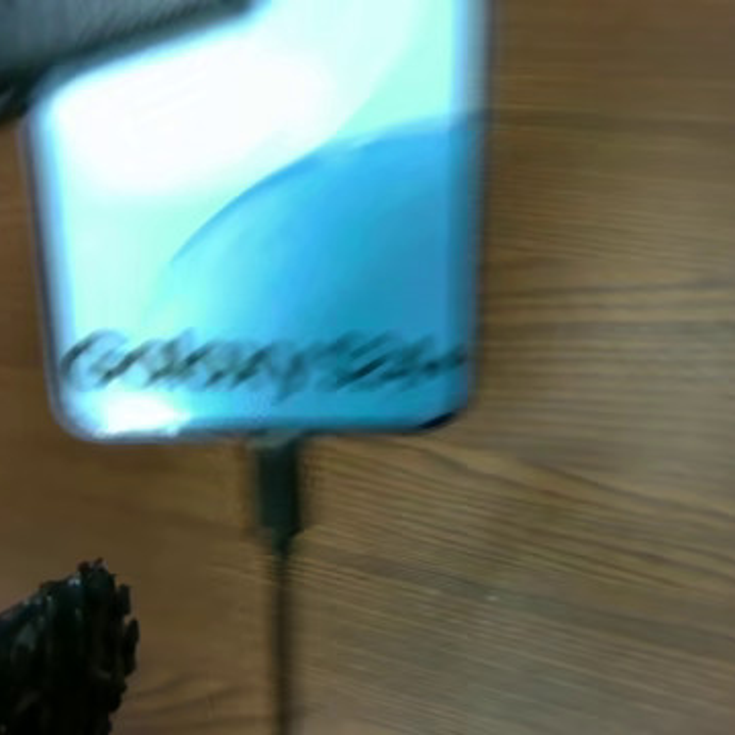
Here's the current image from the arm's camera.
Input: The phone on the left side of the tool? Reply YES or NO.
Output: YES.
Input: In the gripper frame, how far must I translate up or down so I'm aligned with the phone?
Output: Up: 5.7 cm.
Input: What's the depth of the phone in this frame?
Output: ~11.2 cm.
